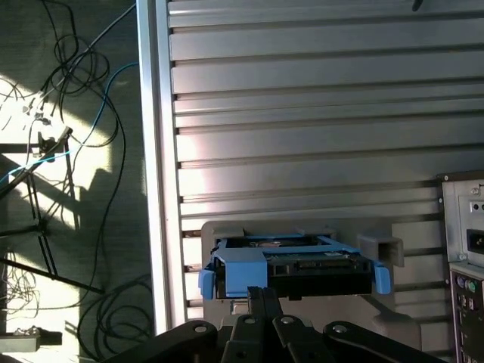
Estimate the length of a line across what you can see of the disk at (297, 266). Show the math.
True size ≈ 11.6 cm
Endpoints: (202, 268), (385, 266)
Size in the image = √((385 - 202)² + (268 - 266)²) = 183 px
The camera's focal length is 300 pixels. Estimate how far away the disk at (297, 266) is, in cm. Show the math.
Depth = focal length · true size / size in the image = 300 · 11.6 / 183 = 19.0 cm
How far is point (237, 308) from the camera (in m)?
0.32
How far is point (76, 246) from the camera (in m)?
1.18
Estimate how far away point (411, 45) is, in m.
0.35
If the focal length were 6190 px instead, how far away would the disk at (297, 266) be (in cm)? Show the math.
Depth = focal length · true size / size in the image = 6190 · 11.6 / 183 = 392.4 cm
